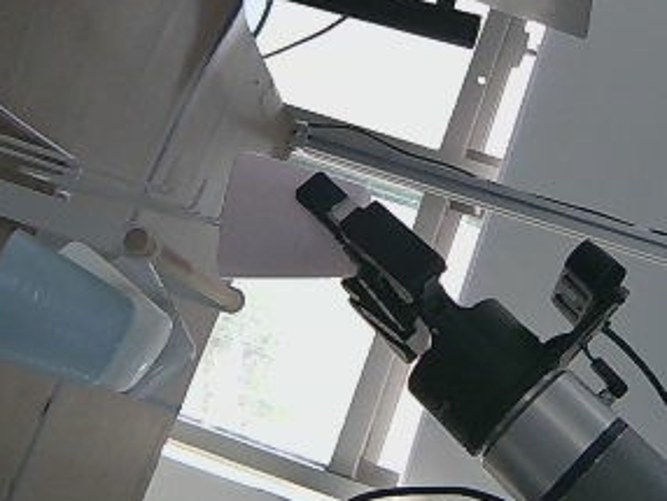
> Which of these two is further from the camera: the spot at <164, 411>, the spot at <17, 311>?
spot at <164, 411>
> Farther one, the spot at <556, 390> or the spot at <439, 182>?
spot at <439, 182>
> Along the viewing direction, how far away is the spot at <248, 227>? In centimeters, please. Leave out the unit.
64.8
> camera to the spot at <455, 415> longer than camera to the spot at <101, 19>? Reply YES or NO.
NO
